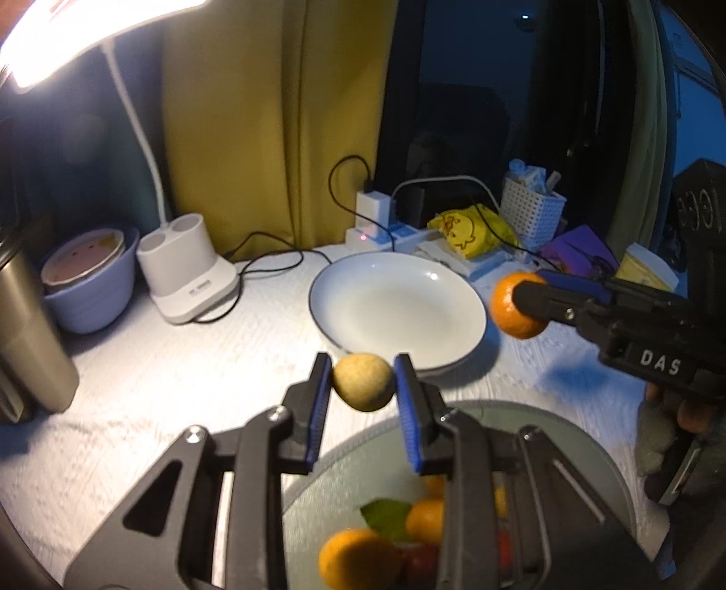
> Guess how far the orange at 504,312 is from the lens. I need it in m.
0.152 m
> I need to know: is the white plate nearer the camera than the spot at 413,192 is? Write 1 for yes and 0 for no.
1
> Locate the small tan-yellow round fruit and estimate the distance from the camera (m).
363,382, 0.105 m
